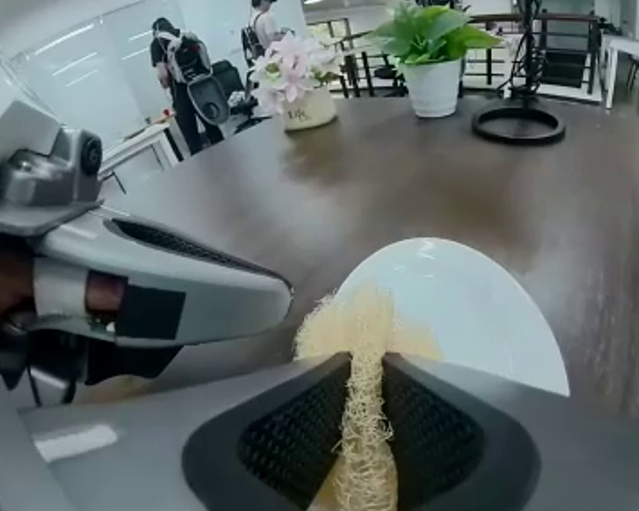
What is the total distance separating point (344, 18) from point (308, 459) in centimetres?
545.7

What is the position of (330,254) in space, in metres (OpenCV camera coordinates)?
(0.009, -0.001, 0.229)

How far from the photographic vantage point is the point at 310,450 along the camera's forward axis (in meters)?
0.09

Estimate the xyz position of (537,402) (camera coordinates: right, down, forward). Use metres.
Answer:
(0.058, 0.043, 0.057)

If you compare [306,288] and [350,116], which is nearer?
[306,288]

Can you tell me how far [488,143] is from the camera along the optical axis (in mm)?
295

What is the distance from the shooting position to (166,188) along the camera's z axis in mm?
512

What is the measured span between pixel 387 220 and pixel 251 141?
1.559 feet

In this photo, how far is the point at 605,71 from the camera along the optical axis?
1586mm

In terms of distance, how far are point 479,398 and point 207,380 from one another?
0.16 m

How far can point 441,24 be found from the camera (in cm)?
29.5

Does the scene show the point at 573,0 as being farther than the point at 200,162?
Yes

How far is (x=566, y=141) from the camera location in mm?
247

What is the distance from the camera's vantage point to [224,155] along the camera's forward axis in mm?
559

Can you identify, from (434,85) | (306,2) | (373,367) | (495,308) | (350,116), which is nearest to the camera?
(373,367)

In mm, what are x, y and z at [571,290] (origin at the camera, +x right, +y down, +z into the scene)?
(157, 27, 129)

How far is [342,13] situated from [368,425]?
216.57 inches

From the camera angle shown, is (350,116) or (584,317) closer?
(584,317)

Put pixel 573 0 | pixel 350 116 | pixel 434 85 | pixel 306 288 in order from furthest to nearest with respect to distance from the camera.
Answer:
pixel 573 0
pixel 350 116
pixel 434 85
pixel 306 288

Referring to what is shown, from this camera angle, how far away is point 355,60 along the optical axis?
3271 mm

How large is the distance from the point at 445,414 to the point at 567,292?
0.14m

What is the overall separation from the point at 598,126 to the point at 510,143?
6.83 inches

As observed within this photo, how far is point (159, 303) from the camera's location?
0.09 meters
